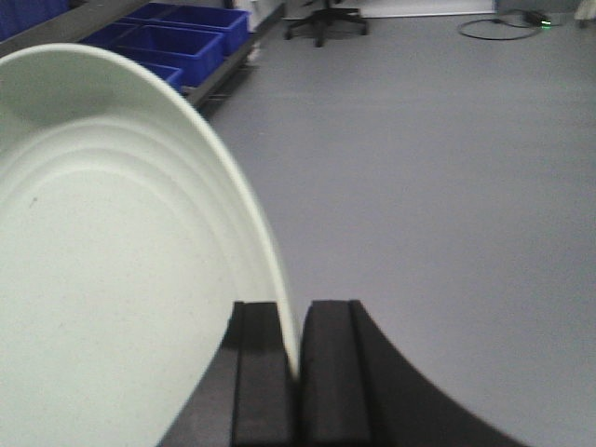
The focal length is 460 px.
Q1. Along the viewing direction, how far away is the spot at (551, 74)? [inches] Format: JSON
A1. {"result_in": 93.9}

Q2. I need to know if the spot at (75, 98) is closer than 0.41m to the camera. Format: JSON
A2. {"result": true}

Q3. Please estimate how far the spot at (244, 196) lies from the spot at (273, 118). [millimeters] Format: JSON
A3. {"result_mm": 2372}

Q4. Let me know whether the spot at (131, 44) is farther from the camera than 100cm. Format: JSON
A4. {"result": true}

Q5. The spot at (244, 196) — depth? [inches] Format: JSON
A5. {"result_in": 5.1}

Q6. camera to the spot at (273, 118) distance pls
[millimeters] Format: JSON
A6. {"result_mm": 2450}

